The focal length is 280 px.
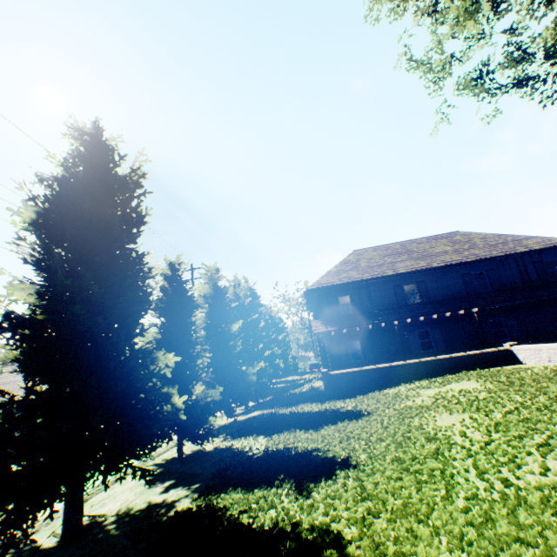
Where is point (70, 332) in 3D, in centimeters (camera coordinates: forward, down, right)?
(727, 142, -542)

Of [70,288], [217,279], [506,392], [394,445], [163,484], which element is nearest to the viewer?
[394,445]

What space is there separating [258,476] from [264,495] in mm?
1698

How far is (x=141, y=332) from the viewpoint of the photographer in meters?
8.33

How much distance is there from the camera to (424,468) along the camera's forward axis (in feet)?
16.6

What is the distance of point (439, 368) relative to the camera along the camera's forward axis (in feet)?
49.3

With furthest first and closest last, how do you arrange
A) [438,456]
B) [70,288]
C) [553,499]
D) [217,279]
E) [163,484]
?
1. [217,279]
2. [163,484]
3. [70,288]
4. [438,456]
5. [553,499]

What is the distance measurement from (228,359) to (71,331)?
11735 mm

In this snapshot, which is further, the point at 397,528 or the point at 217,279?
the point at 217,279

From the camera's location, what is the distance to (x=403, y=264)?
22703mm

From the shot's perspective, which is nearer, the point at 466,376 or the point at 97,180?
the point at 97,180

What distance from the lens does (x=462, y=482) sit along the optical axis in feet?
14.1

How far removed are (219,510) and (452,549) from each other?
5038mm

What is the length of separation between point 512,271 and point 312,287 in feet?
48.0

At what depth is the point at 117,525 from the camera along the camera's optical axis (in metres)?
6.94

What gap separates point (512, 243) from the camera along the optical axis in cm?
2208

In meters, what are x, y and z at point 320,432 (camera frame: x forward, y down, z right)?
(9.71, 5.39, 1.47)

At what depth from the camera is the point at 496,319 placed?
2014cm

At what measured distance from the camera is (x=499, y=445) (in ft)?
16.8

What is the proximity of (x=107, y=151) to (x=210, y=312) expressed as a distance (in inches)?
419

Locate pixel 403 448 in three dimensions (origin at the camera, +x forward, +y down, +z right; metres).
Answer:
(6.20, 3.79, 2.78)

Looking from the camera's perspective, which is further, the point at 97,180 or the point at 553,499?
the point at 97,180

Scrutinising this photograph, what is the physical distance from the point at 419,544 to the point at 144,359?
25.7ft
